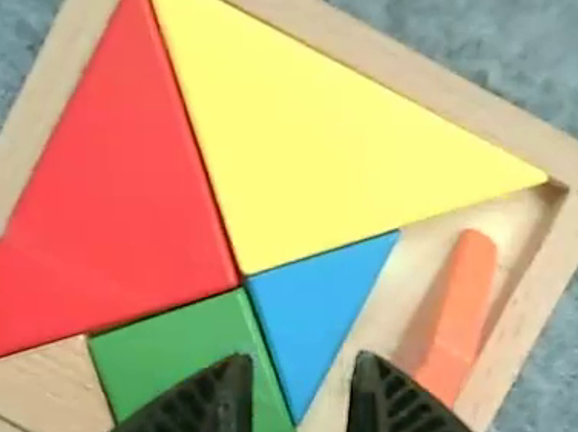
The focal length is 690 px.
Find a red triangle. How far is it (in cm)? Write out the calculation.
Pixel: (98, 215)
Edges: (33, 171), (238, 275)
Size in pixels = √((238 − 33)² + (275 − 171)²) = 230 px
Actual size ≈ 4.9 cm
Depth = focal length × actual size ÷ size in pixels = 690 × 4.9 ÷ 230 = 14.7 cm
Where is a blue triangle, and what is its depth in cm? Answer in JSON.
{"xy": [311, 307], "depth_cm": 14.8}
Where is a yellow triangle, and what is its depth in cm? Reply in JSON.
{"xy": [311, 138], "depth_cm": 14.6}
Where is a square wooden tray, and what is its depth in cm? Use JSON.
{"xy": [16, 150], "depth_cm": 14.6}
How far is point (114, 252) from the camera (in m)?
0.15
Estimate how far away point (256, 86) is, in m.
0.15
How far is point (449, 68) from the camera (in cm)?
15.5
